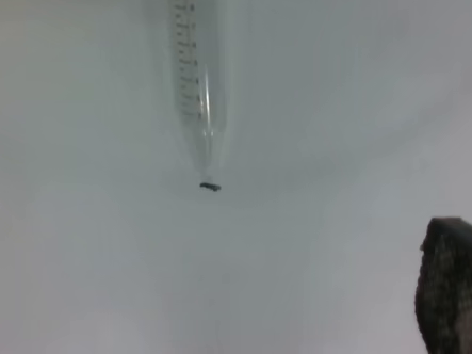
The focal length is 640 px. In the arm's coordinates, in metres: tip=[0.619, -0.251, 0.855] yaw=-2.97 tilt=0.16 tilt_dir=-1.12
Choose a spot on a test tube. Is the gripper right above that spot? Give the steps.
Test tube: pixel (193, 2)
Going straight down, the gripper lands at: (185, 101)
Offset right in the image ~ 0.004 m
Offset up in the image ~ 0.038 m
Image right, in the arm's axes = (cos(yaw), sin(yaw)) = (cos(-2.97), sin(-2.97)) = (-0.985, -0.171)
Image up, in the arm's axes = (-sin(yaw), cos(yaw)) = (0.171, -0.985)
Move = offset right * image right + offset up * image up = 0.004 * (-0.985, -0.171) + 0.038 * (0.171, -0.985) = (0.003, -0.038) m
Goal = tip + move = (0.619, -0.251) + (0.003, -0.038) = (0.622, -0.289) m
Distance to move = sqrt(0.003**2 + (-0.038)**2) = 0.038 m
Lined up (within 0.02 m)? 0.038 >= 0.02, so no
